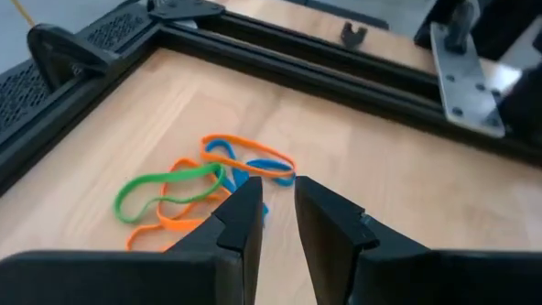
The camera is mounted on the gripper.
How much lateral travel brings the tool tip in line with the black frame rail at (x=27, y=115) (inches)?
Left 6.5 inches
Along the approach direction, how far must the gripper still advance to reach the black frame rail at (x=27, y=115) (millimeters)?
About 100 millimeters
